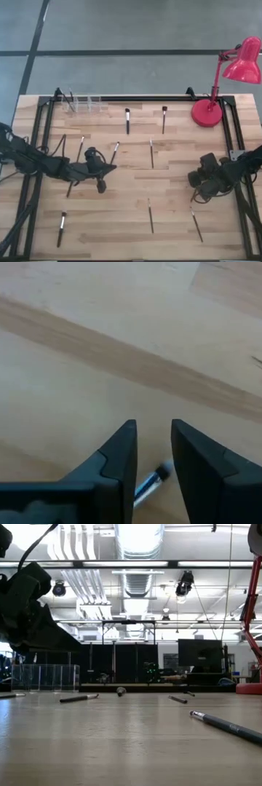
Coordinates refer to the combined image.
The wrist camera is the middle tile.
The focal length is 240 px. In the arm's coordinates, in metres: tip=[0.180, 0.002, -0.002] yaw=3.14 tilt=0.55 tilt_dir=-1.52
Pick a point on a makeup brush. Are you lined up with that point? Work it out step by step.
Makeup brush: pixel (150, 481)
Where the gripper would land: (157, 431)
Offset right in the image: about -0.004 m
Offset up in the image: about -0.024 m
Image right, in the arm's axes = (cos(yaw), sin(yaw)) = (cos(3.14), sin(3.14)) = (-1.000, 0.002)
Image up, in the arm's axes = (-sin(yaw), cos(yaw)) = (-0.002, -1.000)
Move = offset right * image right + offset up * image up = -0.004 * (-1.000, 0.002) + (-0.024) * (-0.002, -1.000) = (0.004, 0.024) m
New position = tip + move = (0.180, 0.002) + (0.004, 0.024) = (0.184, 0.026) m
Length of the move = sqrt(0.004^2 + 0.024^2) = 0.024 m
Lined up (within 0.02 m)? 0.024 >= 0.02, so no
